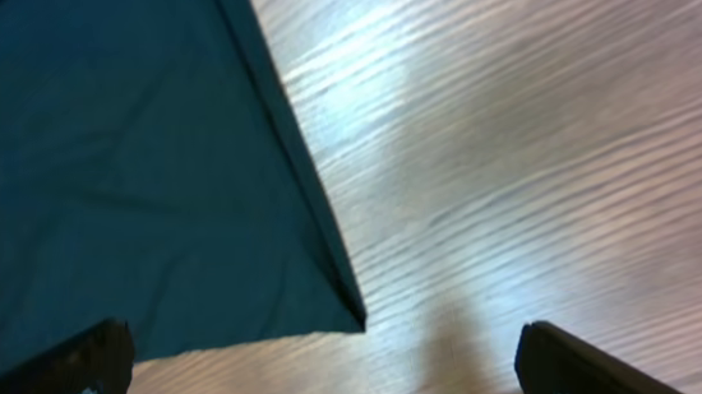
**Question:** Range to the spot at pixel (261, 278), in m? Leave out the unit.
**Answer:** 0.393

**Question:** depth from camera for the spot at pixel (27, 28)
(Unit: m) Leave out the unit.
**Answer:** 0.352

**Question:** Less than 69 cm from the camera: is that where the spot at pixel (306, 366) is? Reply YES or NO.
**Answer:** YES.

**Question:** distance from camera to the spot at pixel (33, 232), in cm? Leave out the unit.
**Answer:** 41.8

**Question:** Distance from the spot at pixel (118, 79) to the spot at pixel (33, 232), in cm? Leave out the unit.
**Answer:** 20.4

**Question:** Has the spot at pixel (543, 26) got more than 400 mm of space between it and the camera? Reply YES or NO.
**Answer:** NO.

